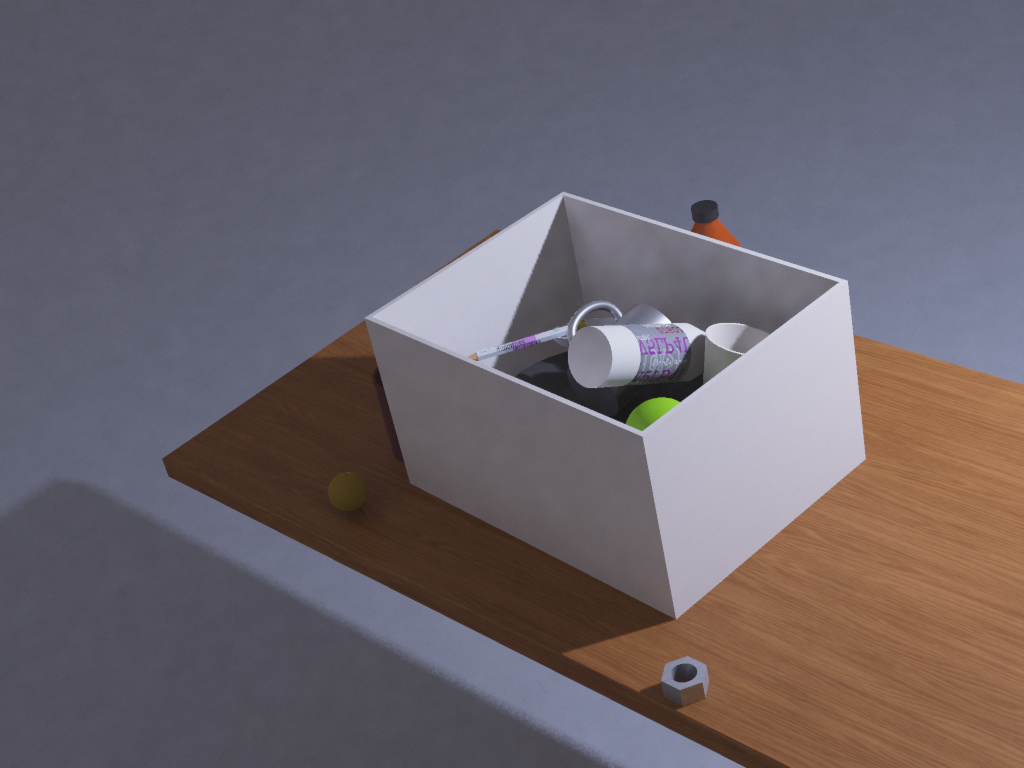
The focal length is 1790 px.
Which object lies further away from the lens, the pencil at column 523, row 342 or the nut at column 688, row 688? Tell me briefly.
The pencil is further.
distance camera pixel column 580, row 465
Tell me briefly.
Its depth is about 1.71 m.
The bottle at column 636, row 354 — depth? Tell me briefly.
It's 1.74 m away.
Depth comparison between pixel column 645, row 511 and pixel column 457, row 213: which is farther? Tell me briefly.
Pixel column 457, row 213 is farther.
What's the front-to-back distance from pixel column 770, row 679 to pixel column 385, row 117, relative to the camera? Tell me briefly.
My estimate is 2.75 m.
